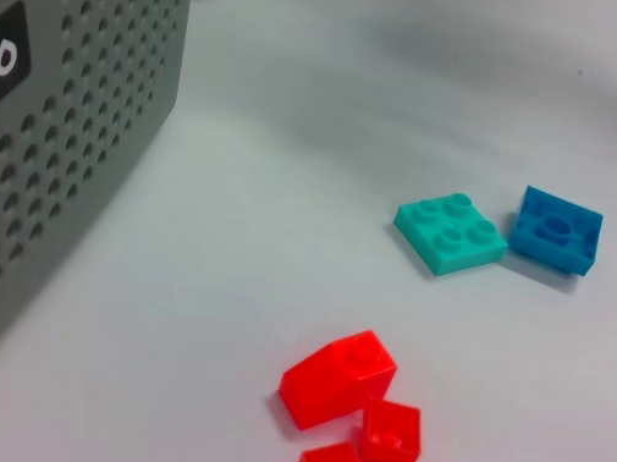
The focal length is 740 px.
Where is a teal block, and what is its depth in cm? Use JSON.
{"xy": [451, 231], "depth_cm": 29.1}
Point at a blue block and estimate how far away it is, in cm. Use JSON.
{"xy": [558, 229], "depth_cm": 30.3}
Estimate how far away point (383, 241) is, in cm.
29.8
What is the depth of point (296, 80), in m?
0.378
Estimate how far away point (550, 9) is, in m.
0.475
